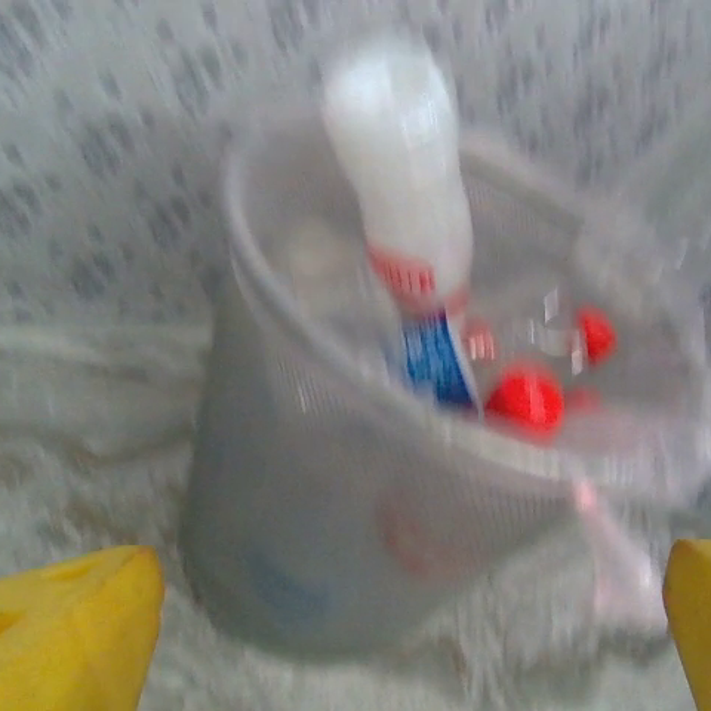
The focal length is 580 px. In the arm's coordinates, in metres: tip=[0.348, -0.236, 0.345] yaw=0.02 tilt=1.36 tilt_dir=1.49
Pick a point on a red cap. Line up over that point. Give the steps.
Red cap: at (525, 399)
Spot straight below the gripper: below the image
Gap right in the image ≈ 0.070 m
Gap up in the image ≈ 0.117 m
Image right, in the arm's axes = (cos(yaw), sin(yaw)) = (cos(0.02), sin(0.02)) = (1.000, 0.020)
Image up, in the arm's axes = (-sin(yaw), cos(yaw)) = (-0.020, 1.000)
Move = gap right × image right + gap up × image up = 0.070 × (1.000, 0.020) + 0.117 × (-0.020, 1.000) = (0.068, 0.118) m
Target = tip + move = (0.348, -0.236) + (0.068, 0.118) = (0.416, -0.118) m
Distance to move = √(0.068² + 0.118²) = 0.136 m
Already lined up (within 0.02 m)? 0.136 ≥ 0.02, so no
